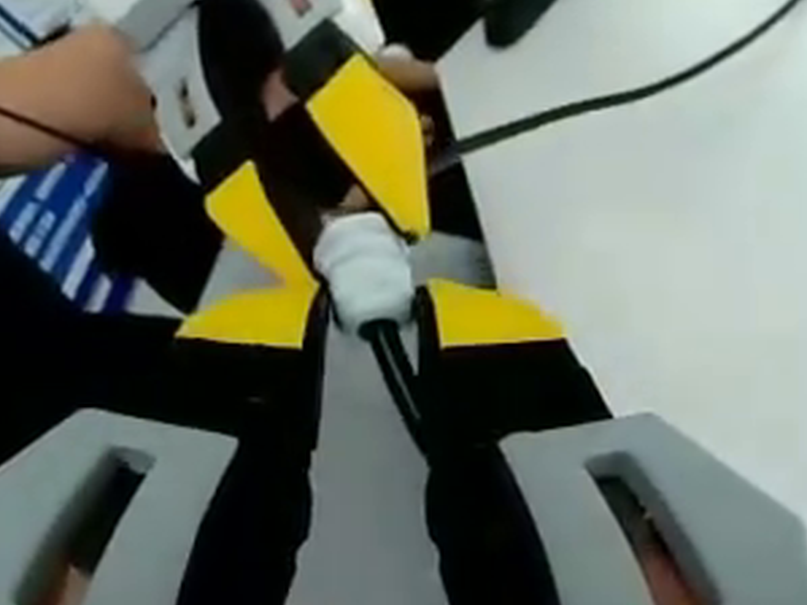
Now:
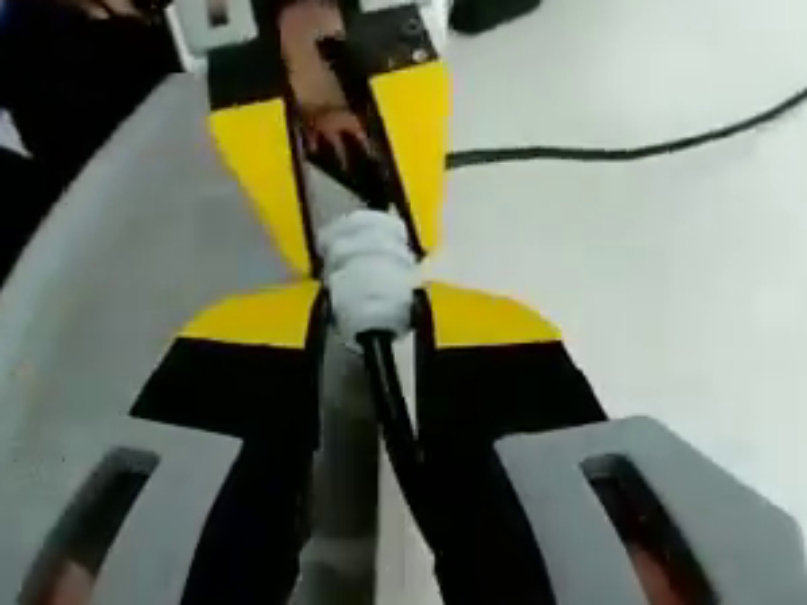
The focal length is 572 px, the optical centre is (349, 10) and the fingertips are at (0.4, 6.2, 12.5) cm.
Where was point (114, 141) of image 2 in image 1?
[214, 276]
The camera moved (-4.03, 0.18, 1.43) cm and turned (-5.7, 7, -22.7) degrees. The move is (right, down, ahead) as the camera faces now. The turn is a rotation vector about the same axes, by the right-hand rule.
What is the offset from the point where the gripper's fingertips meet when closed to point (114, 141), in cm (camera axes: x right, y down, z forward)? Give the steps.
Match in image 1: (214, 276)
Lens distortion: too large to triangulate
Depth by eye ≈ 31.1 cm
Right of the camera ≈ -13.8 cm
Down from the camera ≈ 7.7 cm
From the fingertips = (right, down, depth) − fingertips = (-13.8, 7.7, 31.1) − (0.4, 6.2, 12.5) = (-14.2, 1.5, 18.6) cm
Between the fingers? no
